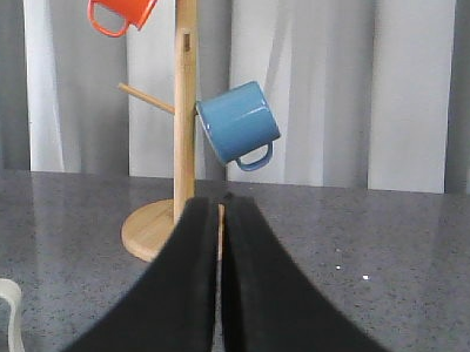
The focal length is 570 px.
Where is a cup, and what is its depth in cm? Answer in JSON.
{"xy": [239, 123], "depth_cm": 56.2}
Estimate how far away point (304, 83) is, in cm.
71.7
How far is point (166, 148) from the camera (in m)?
0.76
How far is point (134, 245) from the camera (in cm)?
58.2
